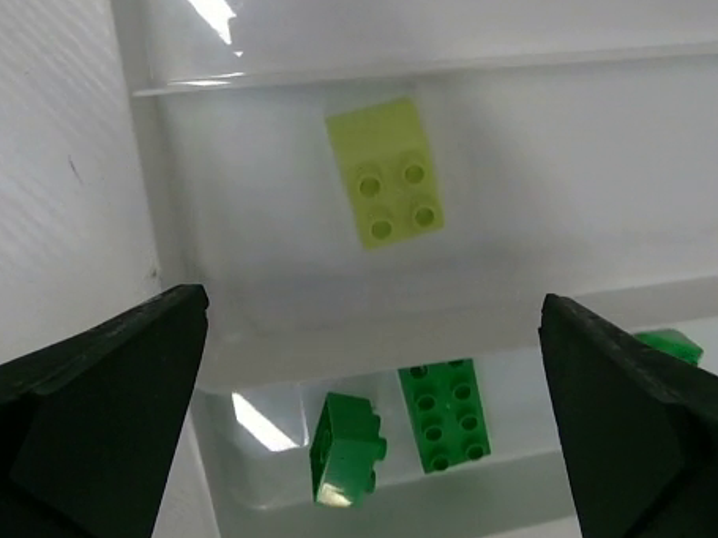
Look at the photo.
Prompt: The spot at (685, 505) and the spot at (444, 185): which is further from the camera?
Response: The spot at (444, 185).

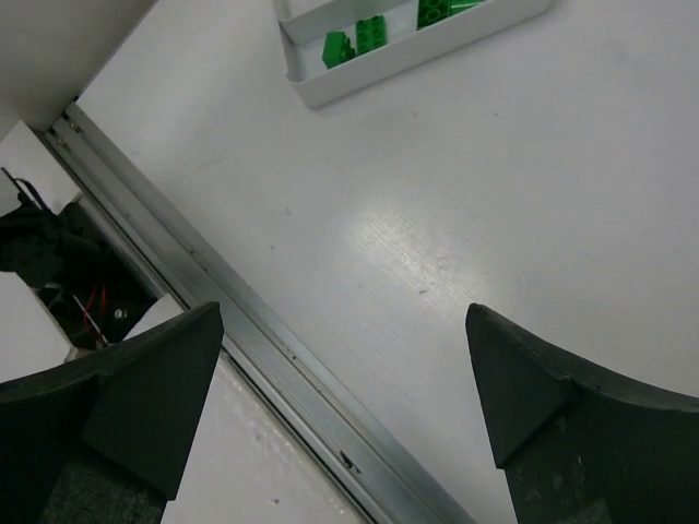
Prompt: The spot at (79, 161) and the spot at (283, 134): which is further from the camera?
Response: The spot at (79, 161).

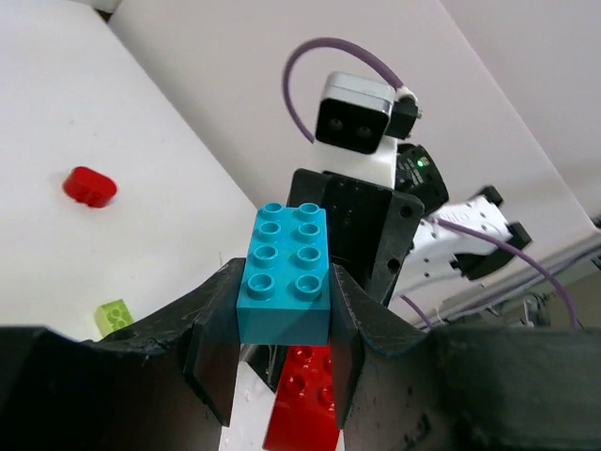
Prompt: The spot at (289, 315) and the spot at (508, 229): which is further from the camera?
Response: The spot at (508, 229).

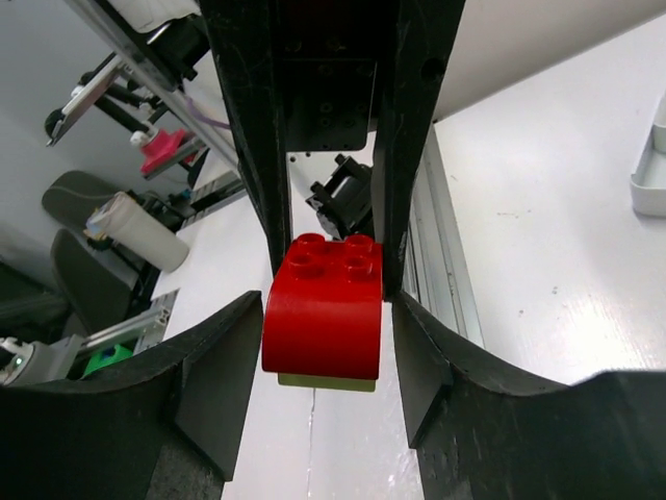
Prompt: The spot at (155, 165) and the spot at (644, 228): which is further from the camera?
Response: The spot at (155, 165).

